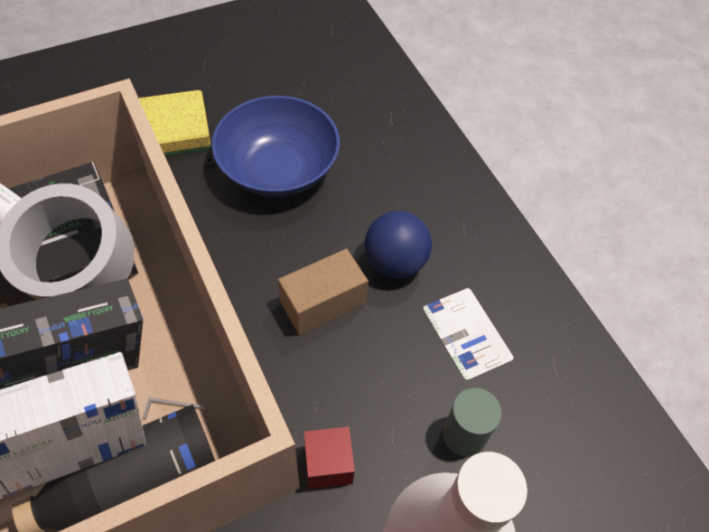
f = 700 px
Euclidean the spot at pixel (116, 96)–the bowl at (275, 145) (centimetres):
19
the bowl at (275, 145) range from camera (centimetres):
79
further back: the card at (468, 333) or the spot at pixel (489, 519):
card at (468, 333)
